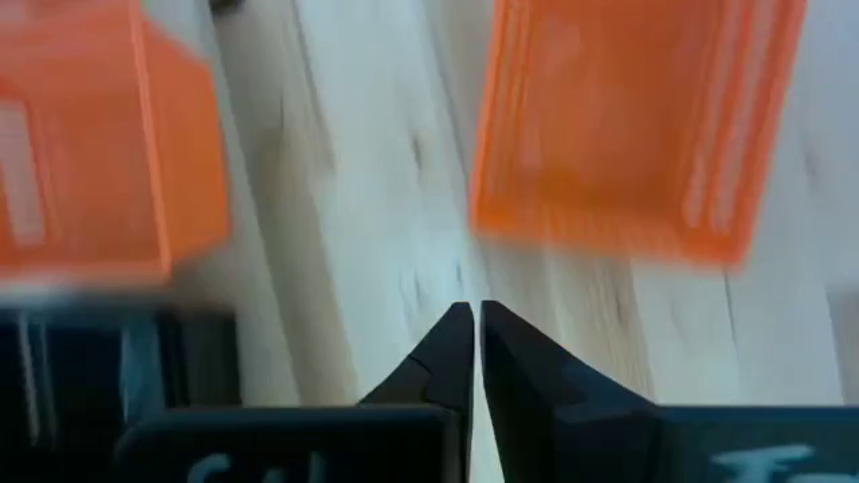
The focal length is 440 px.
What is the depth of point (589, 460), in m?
0.047
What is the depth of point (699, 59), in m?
0.217
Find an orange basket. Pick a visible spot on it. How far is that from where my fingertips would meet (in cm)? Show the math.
Where the fingertips would meet: at (474, 322), depth ≈ 11.0 cm
Orange basket: at (636, 85), depth ≈ 22.5 cm
Ahead = object depth - fingertip depth = 22.5 - 11.0 = 11.5 cm
Right of the fingertips ≈ 9.6 cm
Down from the fingertips ≈ -10.3 cm
Straight-line distance = √(ahead² + right² + down²) = √(11.5² + 9.6² + (-10.3)²) = 18.2 cm
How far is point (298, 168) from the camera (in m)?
0.276
